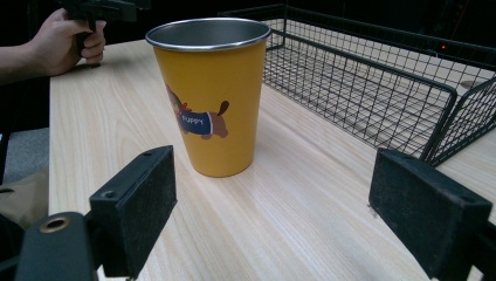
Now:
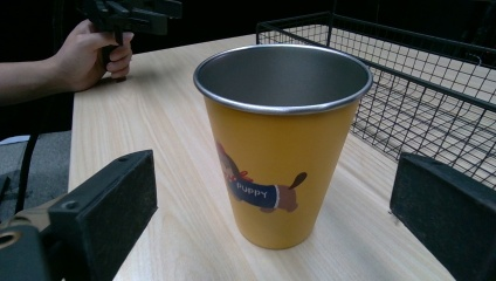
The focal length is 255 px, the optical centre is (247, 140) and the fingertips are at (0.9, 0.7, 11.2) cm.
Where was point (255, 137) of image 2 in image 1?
[188, 72]
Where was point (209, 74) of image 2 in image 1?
[159, 35]
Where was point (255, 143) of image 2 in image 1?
[189, 77]
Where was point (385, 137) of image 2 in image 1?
[336, 111]
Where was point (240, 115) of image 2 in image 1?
[179, 56]
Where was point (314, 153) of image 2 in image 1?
[232, 84]
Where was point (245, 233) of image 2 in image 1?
[196, 166]
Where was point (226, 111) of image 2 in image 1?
[169, 55]
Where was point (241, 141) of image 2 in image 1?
[180, 77]
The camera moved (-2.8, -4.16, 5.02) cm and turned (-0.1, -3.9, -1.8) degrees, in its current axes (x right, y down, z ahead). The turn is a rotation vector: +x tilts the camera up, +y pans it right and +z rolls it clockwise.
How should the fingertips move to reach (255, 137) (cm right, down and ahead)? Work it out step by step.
Match in image 1: (188, 72)
Lens distortion: small
Without the rotation = (188, 72) rotated by (0.1, 3.9, 1.8) degrees = (208, 71)
Shift in y = 71 − 137 = -66 px
Pixels from centre = 71 − 140 = -69 px
Depth = (focal length × move down − pixels from centre × move ahead) / shift = (255 × (-4.16) − (-69) × 5.02) / (-66) = (-1060.8 − (-346.38)) / (-66) = -714.42 / (-66) = 10.8 cm
Right of the camera = (x − centre x) × depth / focal length = (255 − 247) × 10.8 / 255 = 0.3 cm
Down from the camera = (y − centre y) × depth / focal length = (137 − 140) × 10.8 / 255 = -0.1 cm
Offset = (right, down, depth) − fingertips = (0.3, -0.1, 10.8) − (0.9, 0.7, 11.2) = (-0.6, -0.8, -0.4) cm
Between the fingers? yes
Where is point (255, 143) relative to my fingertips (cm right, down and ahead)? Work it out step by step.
Match in image 1: (189, 77)
Lens distortion: small
Without the rotation = (189, 77) rotated by (0.1, 3.9, 1.8) degrees = (209, 76)
Shift in y = 76 − 143 = -67 px
Pixels from centre = 76 − 140 = -64 px
Depth = (focal length × move down − pixels from centre × move ahead) / shift = (255 × (-4.16) − (-64) × 5.02) / (-67) = (-1060.8 − (-321.28)) / (-67) = -739.52 / (-67) = 11.0 cm
Right of the camera = (x − centre x) × depth / focal length = (255 − 247) × 11.0 / 255 = 0.3 cm
Down from the camera = (y − centre y) × depth / focal length = (143 − 140) × 11.0 / 255 = 0.1 cm
Offset = (right, down, depth) − fingertips = (0.3, 0.1, 11.0) − (0.9, 0.7, 11.2) = (-0.6, -0.6, -0.2) cm
Between the fingers? yes
